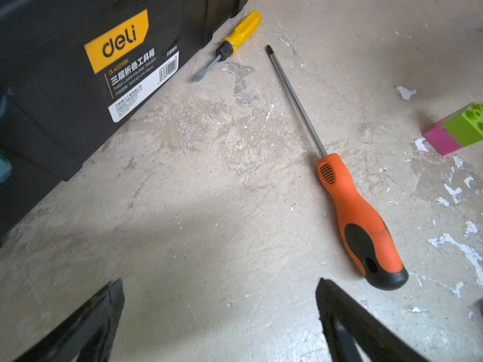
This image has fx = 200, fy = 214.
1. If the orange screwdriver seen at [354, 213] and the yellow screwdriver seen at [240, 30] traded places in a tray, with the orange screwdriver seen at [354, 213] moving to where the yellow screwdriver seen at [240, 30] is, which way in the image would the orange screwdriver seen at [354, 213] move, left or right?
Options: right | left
left
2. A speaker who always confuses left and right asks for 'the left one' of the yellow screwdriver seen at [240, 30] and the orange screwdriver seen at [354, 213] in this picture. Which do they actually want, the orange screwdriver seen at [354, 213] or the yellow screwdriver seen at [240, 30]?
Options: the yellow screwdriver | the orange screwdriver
the orange screwdriver
